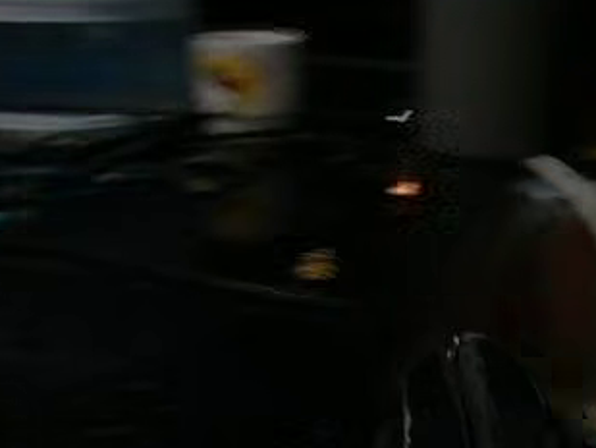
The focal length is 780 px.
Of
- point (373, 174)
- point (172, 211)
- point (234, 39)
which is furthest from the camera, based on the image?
point (234, 39)

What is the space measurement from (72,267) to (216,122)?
28.6 cm

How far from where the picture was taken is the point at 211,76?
662 mm

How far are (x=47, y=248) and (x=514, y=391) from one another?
0.38 m

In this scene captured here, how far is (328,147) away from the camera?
632mm

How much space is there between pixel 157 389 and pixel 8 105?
0.48 metres

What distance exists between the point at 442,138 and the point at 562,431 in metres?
0.56

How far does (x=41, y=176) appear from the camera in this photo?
1.832 ft

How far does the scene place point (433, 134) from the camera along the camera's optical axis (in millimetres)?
634

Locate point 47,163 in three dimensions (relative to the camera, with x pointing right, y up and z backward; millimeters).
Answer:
(-178, 43, -589)

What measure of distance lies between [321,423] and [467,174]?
0.35m

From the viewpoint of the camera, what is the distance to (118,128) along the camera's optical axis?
673 millimetres

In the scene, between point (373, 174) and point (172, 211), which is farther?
point (373, 174)

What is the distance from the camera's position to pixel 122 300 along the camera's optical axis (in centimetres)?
36.5

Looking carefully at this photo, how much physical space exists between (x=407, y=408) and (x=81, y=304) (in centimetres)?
29.4

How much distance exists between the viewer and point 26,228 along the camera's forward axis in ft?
1.50

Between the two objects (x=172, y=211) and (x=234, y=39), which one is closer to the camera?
(x=172, y=211)

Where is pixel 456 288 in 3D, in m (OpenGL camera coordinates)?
(0.085, -0.035, -0.415)

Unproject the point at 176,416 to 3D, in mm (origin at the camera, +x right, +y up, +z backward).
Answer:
(-41, -66, -270)

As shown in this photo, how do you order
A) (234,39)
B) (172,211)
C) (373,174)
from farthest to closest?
(234,39)
(373,174)
(172,211)

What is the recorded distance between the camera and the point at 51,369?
0.997ft

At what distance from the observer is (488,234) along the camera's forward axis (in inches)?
19.90
